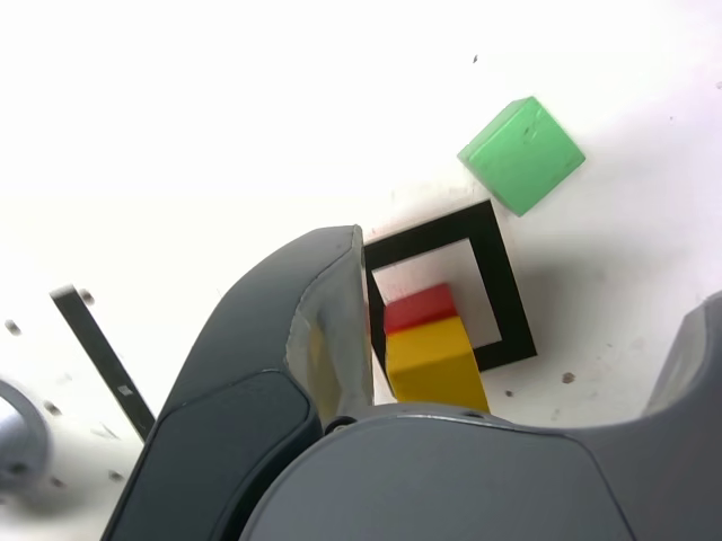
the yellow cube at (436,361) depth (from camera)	20.7cm
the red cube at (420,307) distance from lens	25.5cm
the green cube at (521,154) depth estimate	20.5cm
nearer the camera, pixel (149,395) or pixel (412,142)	pixel (412,142)
